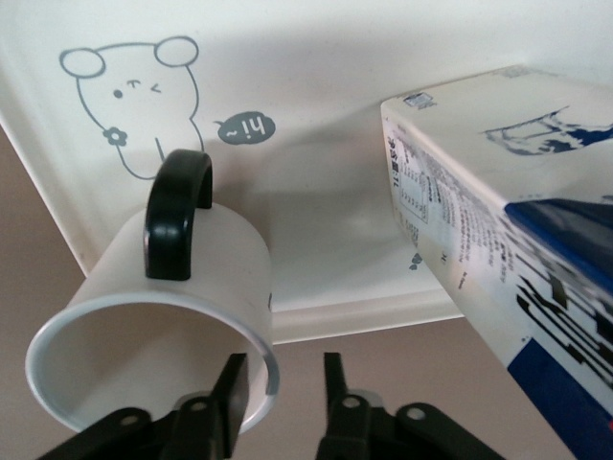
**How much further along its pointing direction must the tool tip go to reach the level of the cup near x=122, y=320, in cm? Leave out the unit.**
2.2

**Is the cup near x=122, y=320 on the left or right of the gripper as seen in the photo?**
left

